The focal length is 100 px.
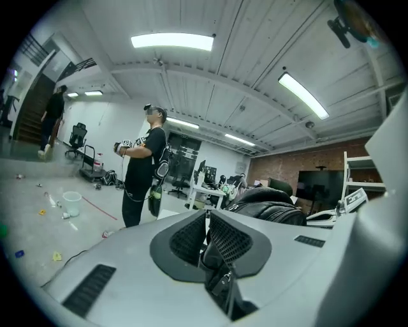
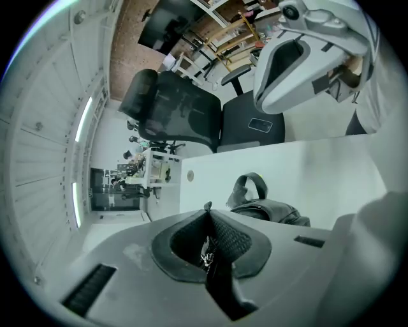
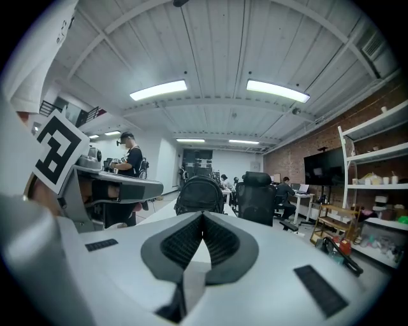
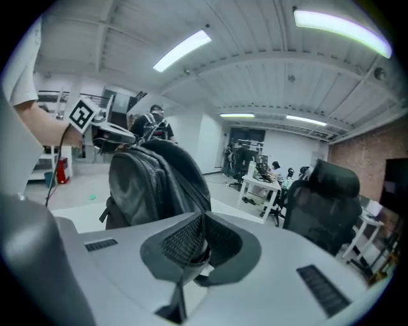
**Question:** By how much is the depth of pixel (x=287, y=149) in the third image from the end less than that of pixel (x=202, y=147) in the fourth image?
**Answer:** 10.6 ft

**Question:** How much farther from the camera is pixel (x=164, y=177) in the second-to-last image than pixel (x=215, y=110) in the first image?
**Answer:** 3.8 ft

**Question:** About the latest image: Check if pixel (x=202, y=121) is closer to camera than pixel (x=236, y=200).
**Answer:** no

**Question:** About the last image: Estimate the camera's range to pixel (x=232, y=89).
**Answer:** around 7.1 ft

